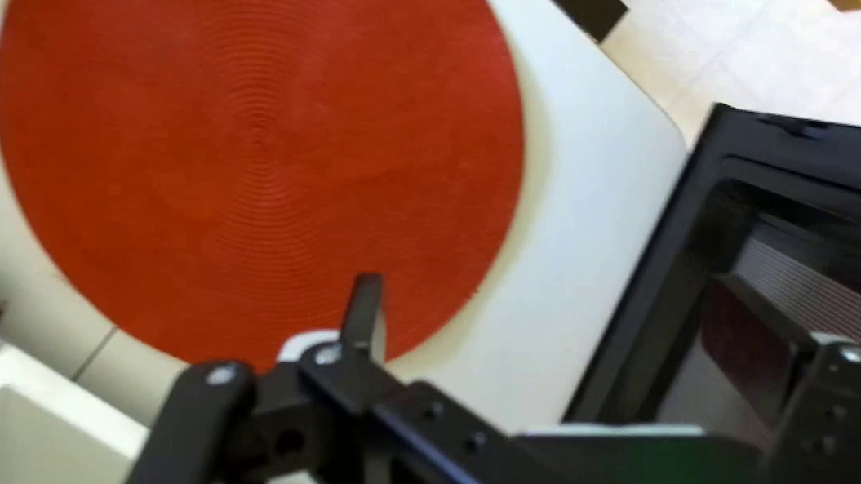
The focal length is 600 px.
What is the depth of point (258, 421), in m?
0.109
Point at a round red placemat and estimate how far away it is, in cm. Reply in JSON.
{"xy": [258, 99], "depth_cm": 42.4}
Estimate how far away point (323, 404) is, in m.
0.108
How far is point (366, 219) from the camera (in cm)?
44.7
